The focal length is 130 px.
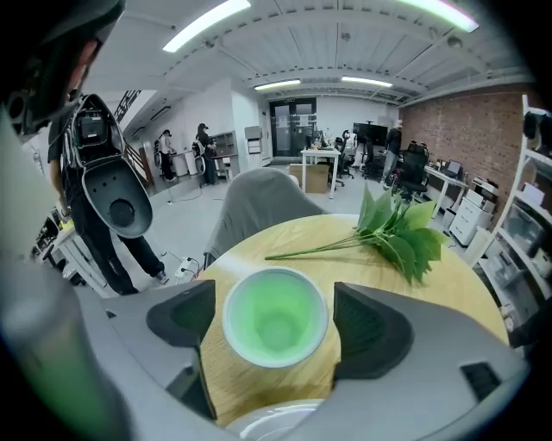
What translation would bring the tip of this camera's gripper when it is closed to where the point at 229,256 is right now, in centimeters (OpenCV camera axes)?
(-7.4, 1.5, 12.1)

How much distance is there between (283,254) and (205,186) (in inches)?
151.37

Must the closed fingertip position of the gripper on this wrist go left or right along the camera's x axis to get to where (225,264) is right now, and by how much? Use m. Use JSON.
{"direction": "left", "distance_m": 0.077}

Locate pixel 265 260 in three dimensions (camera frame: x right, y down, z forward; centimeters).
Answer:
(-1.5, 7.0, 21.6)

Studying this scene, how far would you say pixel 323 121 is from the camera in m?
4.01

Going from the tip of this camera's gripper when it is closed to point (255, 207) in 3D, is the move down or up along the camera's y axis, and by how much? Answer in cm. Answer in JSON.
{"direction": "up", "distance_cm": 10.5}

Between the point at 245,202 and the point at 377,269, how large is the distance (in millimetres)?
473

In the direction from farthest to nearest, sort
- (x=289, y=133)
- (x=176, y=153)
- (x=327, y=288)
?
(x=289, y=133) → (x=176, y=153) → (x=327, y=288)

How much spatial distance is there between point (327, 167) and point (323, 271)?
7.666ft

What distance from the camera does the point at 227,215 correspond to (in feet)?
1.57

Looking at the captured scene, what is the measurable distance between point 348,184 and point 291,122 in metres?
3.63

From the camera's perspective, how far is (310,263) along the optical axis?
0.662 ft

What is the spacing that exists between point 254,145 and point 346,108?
3712 mm

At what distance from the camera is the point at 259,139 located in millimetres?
3106

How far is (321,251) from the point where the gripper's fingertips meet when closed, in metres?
0.15

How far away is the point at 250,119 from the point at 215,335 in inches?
189.40

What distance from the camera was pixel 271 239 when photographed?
10.18 inches

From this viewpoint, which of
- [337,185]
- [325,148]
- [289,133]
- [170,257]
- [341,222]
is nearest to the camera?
[341,222]

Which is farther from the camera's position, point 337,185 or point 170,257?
point 337,185

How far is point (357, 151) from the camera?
163.30 inches

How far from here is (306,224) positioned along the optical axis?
0.29 metres

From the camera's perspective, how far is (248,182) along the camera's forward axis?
1.669 feet

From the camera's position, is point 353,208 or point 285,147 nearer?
point 353,208

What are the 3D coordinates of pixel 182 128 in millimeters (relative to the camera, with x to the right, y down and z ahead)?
(-3019, -3006, 3260)

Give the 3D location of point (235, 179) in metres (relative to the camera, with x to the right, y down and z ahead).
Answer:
(-0.151, -0.159, 0.494)

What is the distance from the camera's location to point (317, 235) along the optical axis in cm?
25.9

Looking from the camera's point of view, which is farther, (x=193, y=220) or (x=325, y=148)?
(x=325, y=148)
